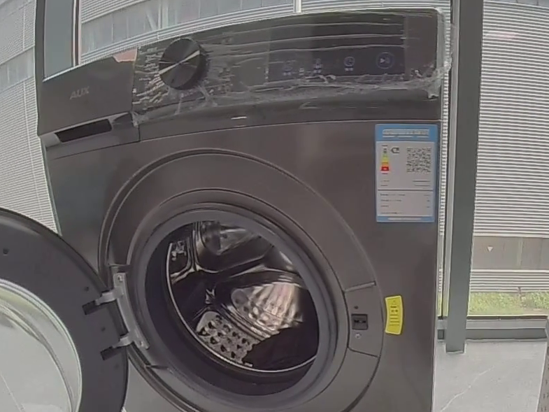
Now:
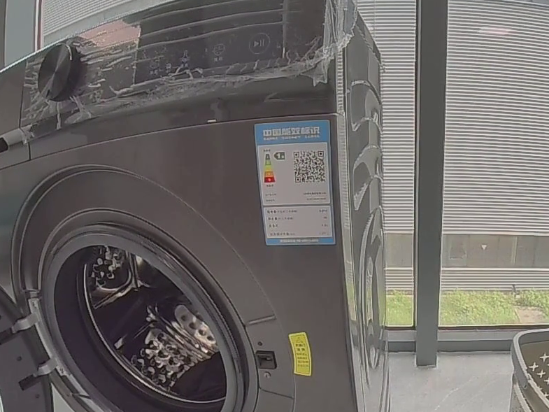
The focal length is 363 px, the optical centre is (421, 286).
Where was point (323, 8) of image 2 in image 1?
[435, 37]
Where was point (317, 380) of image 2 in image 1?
[404, 340]
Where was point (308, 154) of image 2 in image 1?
[418, 150]
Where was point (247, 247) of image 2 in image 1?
[357, 223]
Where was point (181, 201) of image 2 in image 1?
[301, 183]
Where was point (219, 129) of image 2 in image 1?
[344, 125]
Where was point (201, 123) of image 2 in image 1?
[328, 120]
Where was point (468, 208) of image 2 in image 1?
[494, 205]
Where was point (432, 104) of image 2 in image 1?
[467, 110]
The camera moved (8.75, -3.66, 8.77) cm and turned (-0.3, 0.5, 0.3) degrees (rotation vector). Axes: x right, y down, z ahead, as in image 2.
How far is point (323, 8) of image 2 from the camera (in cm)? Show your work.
In image 1: (435, 37)
Lens distortion: too large to triangulate
Estimated depth ~ 23.8 cm
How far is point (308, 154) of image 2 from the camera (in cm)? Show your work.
In image 1: (418, 150)
Lens distortion: too large to triangulate
Estimated depth ~ 28.8 cm
